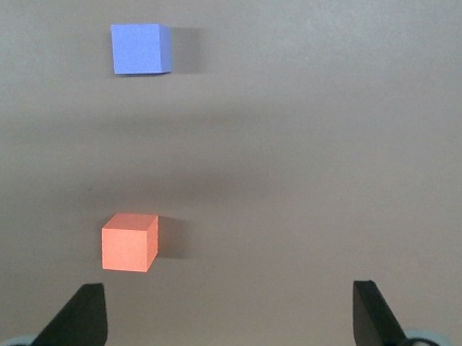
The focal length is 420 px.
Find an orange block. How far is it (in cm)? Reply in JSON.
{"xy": [130, 234], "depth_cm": 56.3}
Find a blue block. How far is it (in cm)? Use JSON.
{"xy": [140, 45], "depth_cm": 51.3}
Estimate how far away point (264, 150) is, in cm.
59.7
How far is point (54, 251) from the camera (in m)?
0.635
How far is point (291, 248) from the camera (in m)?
0.625
